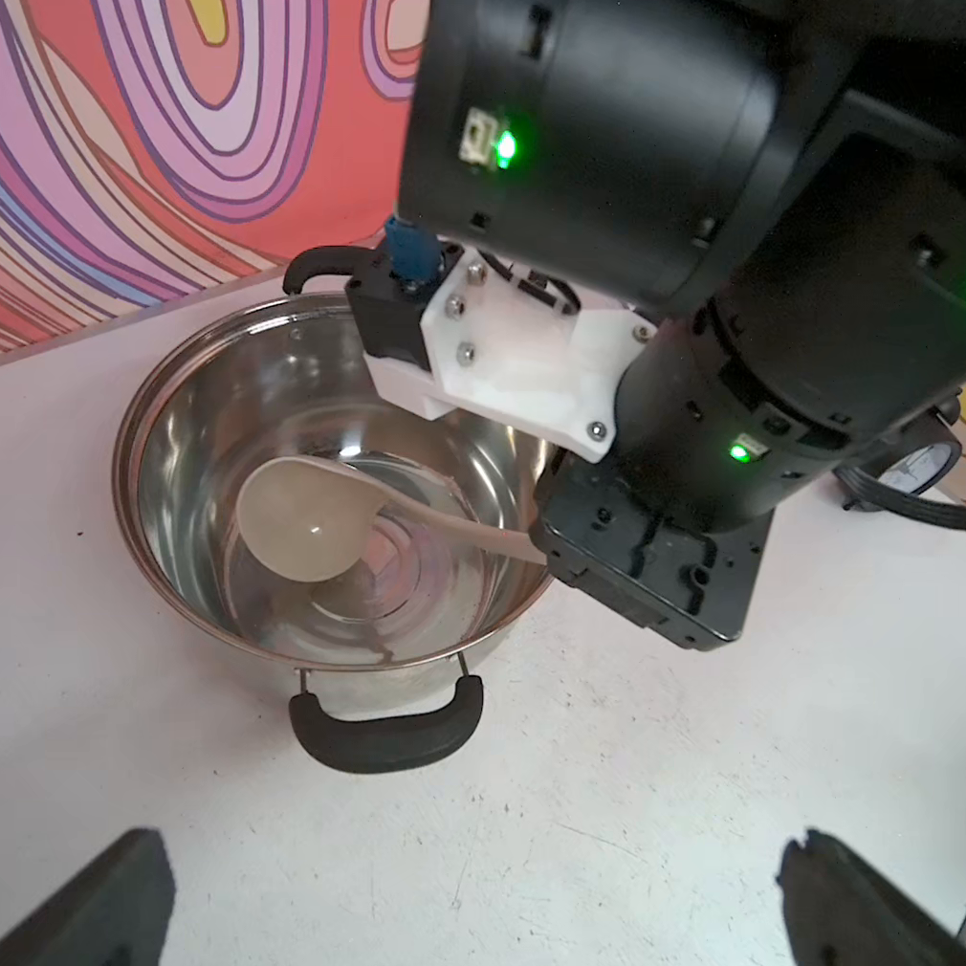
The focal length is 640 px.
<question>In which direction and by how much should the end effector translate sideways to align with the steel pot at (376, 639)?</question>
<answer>The left-right offset of the steel pot with respect to the end effector is 6.8 centimetres left.</answer>
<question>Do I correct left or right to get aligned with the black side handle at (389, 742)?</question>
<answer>From the hand's current position, the black side handle at (389, 742) is to the left.</answer>
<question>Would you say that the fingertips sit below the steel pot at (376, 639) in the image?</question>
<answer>Yes.</answer>
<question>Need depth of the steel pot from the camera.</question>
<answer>Seen from the camera, the steel pot lies at a depth of 42.6 centimetres.</answer>
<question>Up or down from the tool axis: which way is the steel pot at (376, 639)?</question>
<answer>For pointing at the steel pot at (376, 639), the required vertical shift in the end effector's frame is down.</answer>
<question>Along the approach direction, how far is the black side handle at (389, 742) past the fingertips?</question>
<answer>Along where the gripper points, the separation between its tips and the black side handle at (389, 742) is 13.8 centimetres.</answer>
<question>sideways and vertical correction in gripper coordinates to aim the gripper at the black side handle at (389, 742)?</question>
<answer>Aligning the claw with the black side handle at (389, 742) in the tool frame takes 3.8 centimetres left and 11.8 centimetres down.</answer>
